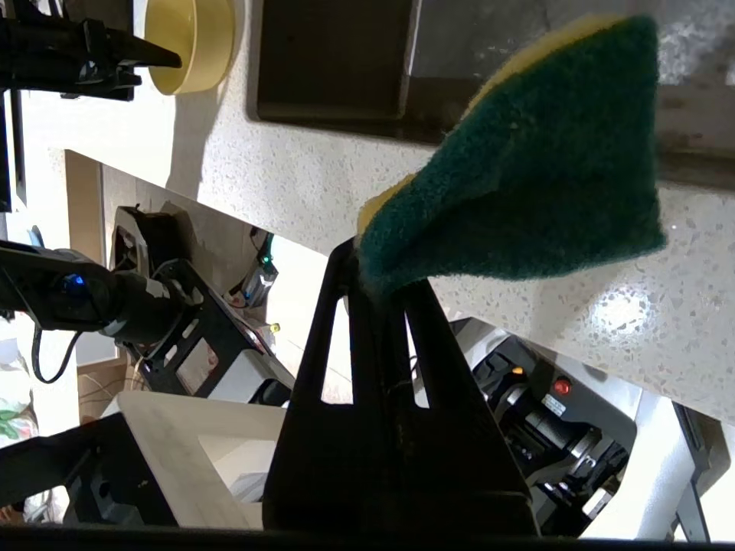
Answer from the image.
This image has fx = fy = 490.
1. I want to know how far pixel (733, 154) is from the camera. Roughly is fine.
About 0.40 meters.
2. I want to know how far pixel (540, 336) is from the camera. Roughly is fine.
About 0.29 meters.
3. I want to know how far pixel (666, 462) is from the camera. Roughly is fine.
About 0.82 meters.
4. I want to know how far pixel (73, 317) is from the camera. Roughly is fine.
About 0.53 meters.
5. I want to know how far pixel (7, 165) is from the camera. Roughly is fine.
About 1.17 meters.
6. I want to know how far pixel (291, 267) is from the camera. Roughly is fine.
About 1.91 meters.
